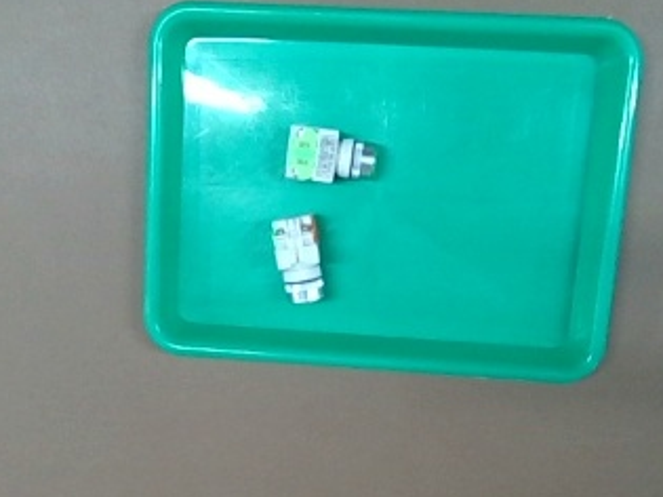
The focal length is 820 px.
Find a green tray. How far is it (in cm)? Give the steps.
Location: (472, 255)
Edges: (148, 180), (624, 201)
Span in pixels = √((624 - 148)² + (201 - 180)²) = 476 px
Actual span ≈ 33.7 cm
Depth = focal length · actual span / span in pixels = 820 · 33.7 / 476 = 58.1 cm
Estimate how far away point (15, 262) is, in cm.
63.6
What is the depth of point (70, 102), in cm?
60.7
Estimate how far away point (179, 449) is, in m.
0.657
